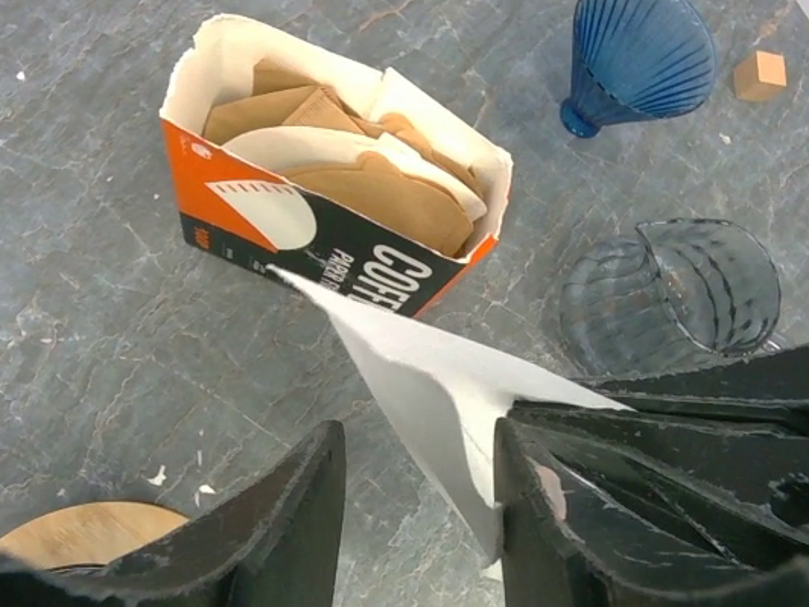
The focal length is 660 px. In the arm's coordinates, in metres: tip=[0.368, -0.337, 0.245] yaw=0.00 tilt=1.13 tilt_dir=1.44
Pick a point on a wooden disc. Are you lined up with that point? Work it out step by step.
Wooden disc: at (90, 533)
Going straight down, the gripper lands at: (314, 479)
Gap right in the picture: about -0.092 m
Gap up in the picture: about -0.024 m
Picture right, in the arm's axes = (cos(yaw), sin(yaw)) = (cos(0.00), sin(0.00)) = (1.000, 0.000)
Picture up, in the arm's axes = (-sin(yaw), cos(yaw)) = (0.000, 1.000)
Move = gap right * picture right + gap up * picture up = -0.092 * (1.000, 0.000) + (-0.024) * (0.000, 1.000) = (-0.092, -0.024) m
New position = tip + move = (0.368, -0.337) + (-0.092, -0.024) = (0.276, -0.361) m
Distance to move = sqrt((-0.092)^2 + (-0.024)^2) = 0.095 m
Lined up (within 0.02 m)? 0.095 >= 0.02, so no
